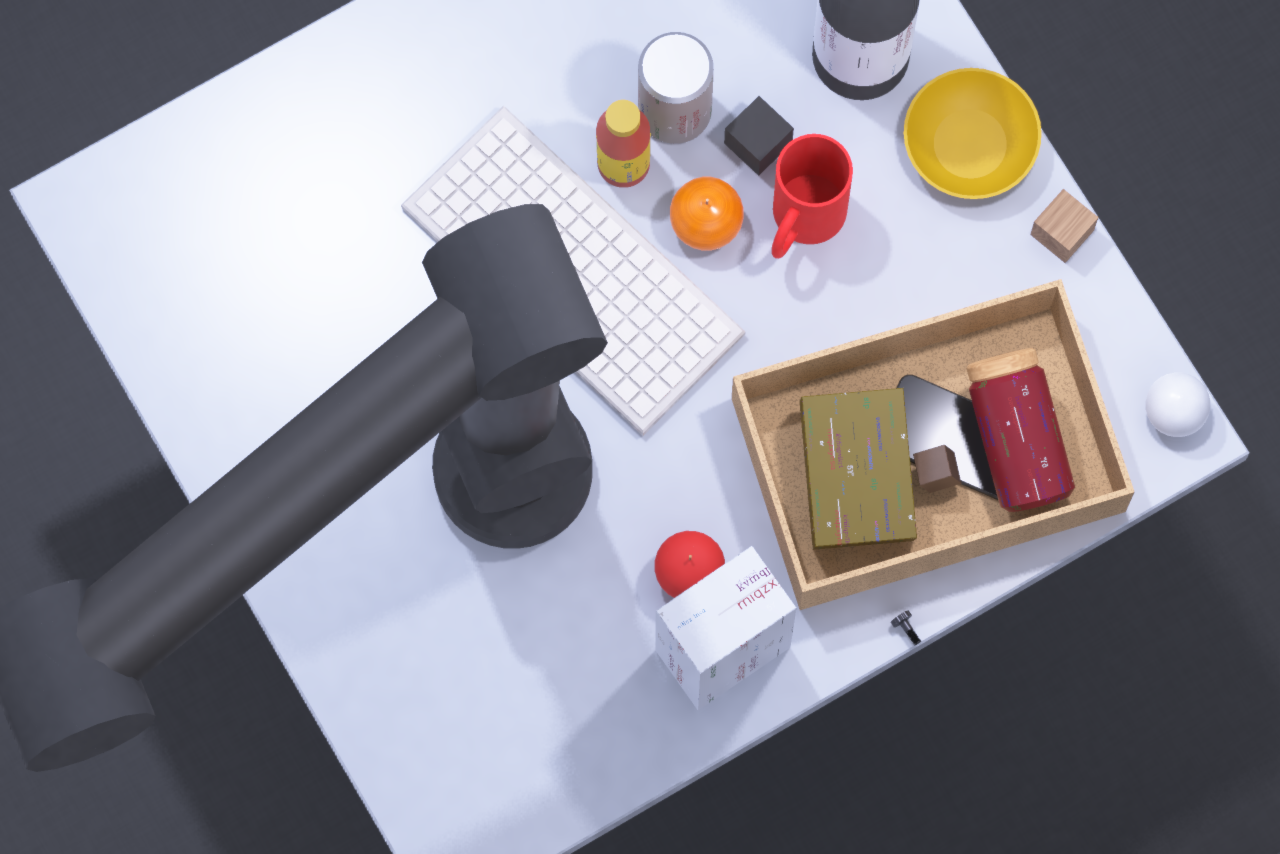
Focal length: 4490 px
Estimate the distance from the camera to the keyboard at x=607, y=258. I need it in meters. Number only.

3.98

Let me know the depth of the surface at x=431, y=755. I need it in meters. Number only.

3.89

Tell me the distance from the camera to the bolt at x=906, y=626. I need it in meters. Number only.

3.90

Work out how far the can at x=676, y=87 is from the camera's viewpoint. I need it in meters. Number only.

3.91

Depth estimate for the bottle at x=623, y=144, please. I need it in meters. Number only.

3.92

